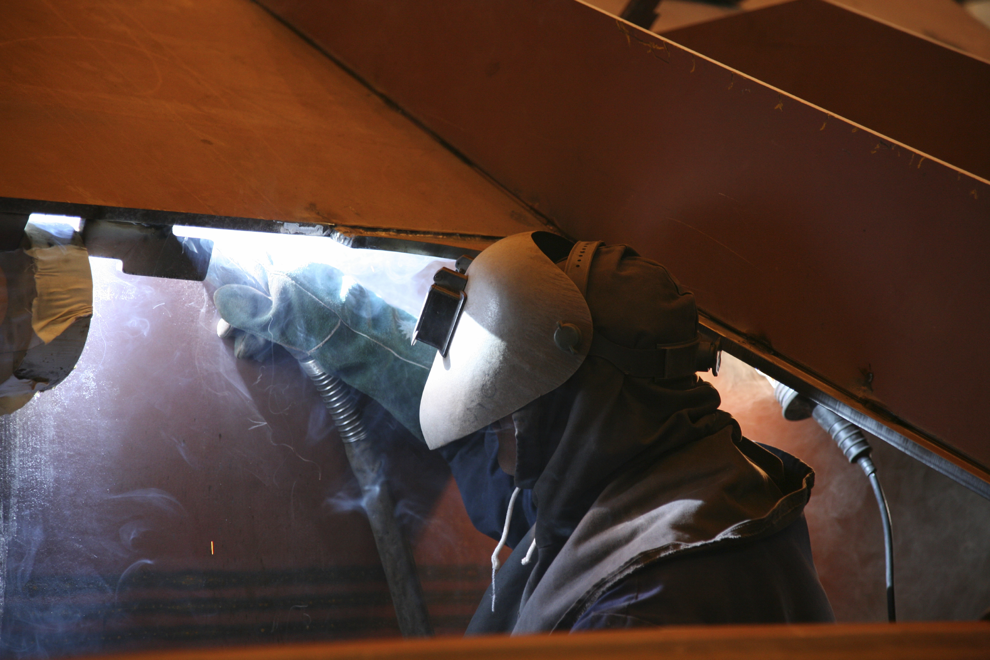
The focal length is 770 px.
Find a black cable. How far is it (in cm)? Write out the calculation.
Location: (853, 454)
Edge pixels: (780, 383), (895, 620)
Size in pixels = √((895 − 780)² + (620 − 383)²) = 263 px
Physical size ≈ 30.7 cm
Depth = focal length × physical size / size in pixels = 770 × 30.7 / 263 = 89.9 cm
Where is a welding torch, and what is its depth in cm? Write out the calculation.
Location: (371, 492)
Edge pixels: (226, 322), (431, 634)
Size in pixels = √((431 − 226)² + (634 − 322)²) = 373 px
Physical size ≈ 49.7 cm
Depth = focal length × physical size / size in pixels = 770 × 49.7 / 373 = 102.6 cm
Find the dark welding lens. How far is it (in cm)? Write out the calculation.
Location: (439, 317)
Edge pixels: (430, 345), (448, 288)
Size in pixels = √((448 − 430)² + (345 − 288)²) = 60 px
Physical size ≈ 6.6 cm
Depth = focal length × physical size / size in pixels = 770 × 6.6 / 60 = 84.7 cm
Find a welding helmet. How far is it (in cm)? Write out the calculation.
Location: (520, 333)
Edge pixels: (413, 339), (716, 345)
Size in pixels = √((716 − 413)² + (345 − 339)²) = 303 px
Physical size ≈ 31.7 cm
Depth = focal length × physical size / size in pixels = 770 × 31.7 / 303 = 80.6 cm
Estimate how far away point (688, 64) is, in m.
0.846
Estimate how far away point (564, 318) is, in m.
0.779
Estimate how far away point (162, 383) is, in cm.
87.8
